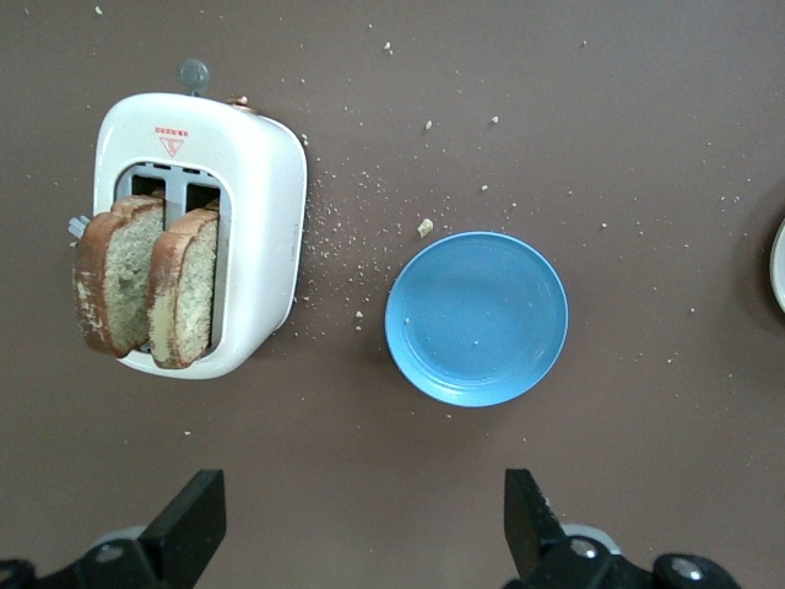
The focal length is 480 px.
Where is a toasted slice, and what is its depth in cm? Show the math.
Position in the image: (115, 246)
Endpoints: (104, 352), (125, 197)
Apparent size = sqrt((125 - 104)^2 + (352 - 197)^2) = 156 px
Actual size ≈ 10.5 cm
Depth = focal length * actual size / apparent size = 480 * 10.5 / 156 = 32.3 cm
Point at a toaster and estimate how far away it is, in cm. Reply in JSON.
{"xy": [205, 150], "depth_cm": 34.1}
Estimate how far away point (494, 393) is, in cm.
54.0
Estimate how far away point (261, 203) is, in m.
0.363
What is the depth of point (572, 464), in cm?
58.2
